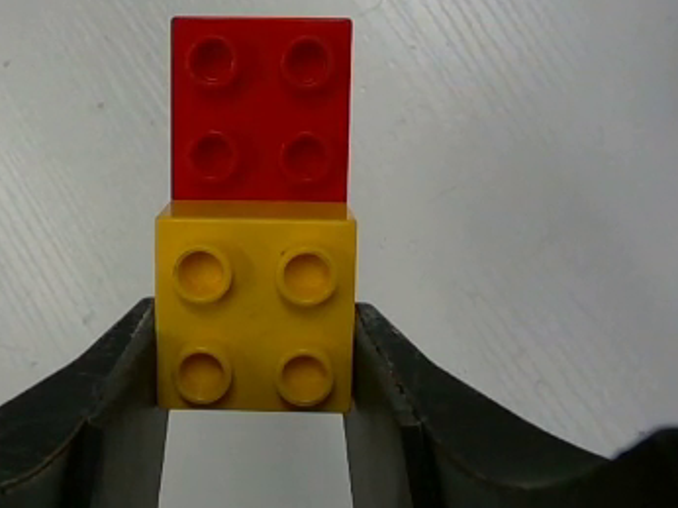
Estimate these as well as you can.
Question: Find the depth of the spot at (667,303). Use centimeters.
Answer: It's about 26.5 centimeters away.

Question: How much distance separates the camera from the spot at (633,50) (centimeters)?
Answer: It's roughly 26.2 centimeters from the lens.

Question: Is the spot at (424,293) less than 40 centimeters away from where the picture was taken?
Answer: Yes.

